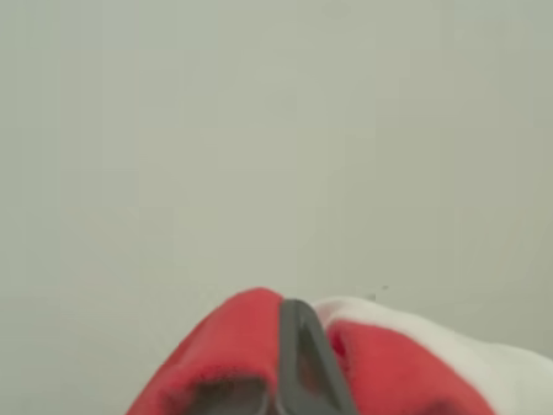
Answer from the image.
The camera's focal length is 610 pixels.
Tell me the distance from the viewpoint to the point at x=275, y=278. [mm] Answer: 612 millimeters
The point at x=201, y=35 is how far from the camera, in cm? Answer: 56.6 centimeters
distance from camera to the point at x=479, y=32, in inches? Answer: 23.2 inches
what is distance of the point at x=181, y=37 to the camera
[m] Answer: 0.565 meters
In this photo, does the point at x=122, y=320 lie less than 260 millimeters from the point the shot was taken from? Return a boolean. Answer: false
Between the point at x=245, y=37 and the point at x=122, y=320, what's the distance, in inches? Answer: 11.8 inches
